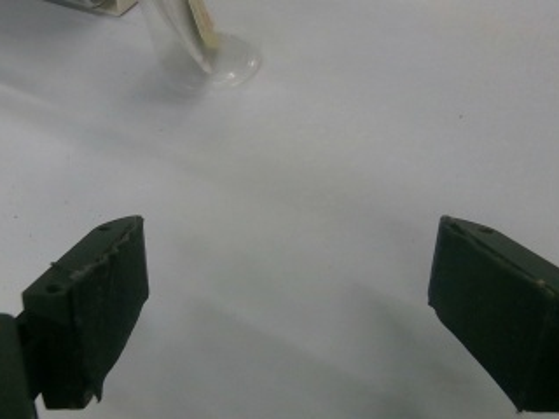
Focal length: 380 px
Relative to the camera, pixel column 338, row 89 sits at a depth of 17.5 cm.
In the comparison between pixel column 105, row 175 and pixel column 165, row 63, the closer to the camera is pixel column 105, row 175.
A straight line from pixel column 165, row 63 to pixel column 137, row 336 would be 12.6 cm long.
Looking through the camera, pixel column 74, row 121 is about 16.0 cm away.
The camera is separated from pixel column 325, row 273 by 12.6 cm.
The range from the camera to pixel column 137, row 336 is 11.2 cm.
The camera is separated from pixel column 434, row 365 by 11.2 cm.
